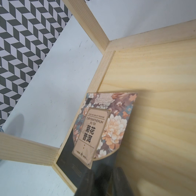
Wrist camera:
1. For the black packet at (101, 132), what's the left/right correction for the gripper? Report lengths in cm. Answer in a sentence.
It's 0.7cm to the right.
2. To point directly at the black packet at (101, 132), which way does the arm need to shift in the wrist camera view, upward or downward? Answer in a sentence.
The gripper should go up.
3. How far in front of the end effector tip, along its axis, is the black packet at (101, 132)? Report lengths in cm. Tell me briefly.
2.7cm more.
